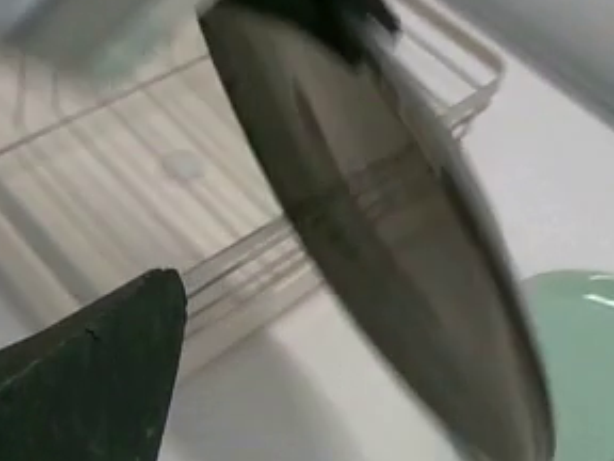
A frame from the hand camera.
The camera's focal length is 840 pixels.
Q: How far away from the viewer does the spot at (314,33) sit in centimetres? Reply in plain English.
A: The camera is 23.3 centimeters from the spot at (314,33).
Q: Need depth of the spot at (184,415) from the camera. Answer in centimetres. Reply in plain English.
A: Approximately 53.7 centimeters.
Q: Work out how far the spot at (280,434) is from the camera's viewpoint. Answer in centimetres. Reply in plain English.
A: Roughly 53.1 centimeters from the viewpoint.
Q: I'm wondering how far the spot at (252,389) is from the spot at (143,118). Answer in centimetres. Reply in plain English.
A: The distance is about 23.5 centimeters.
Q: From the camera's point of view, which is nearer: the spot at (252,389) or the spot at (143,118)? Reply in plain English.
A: The spot at (252,389) is closer.
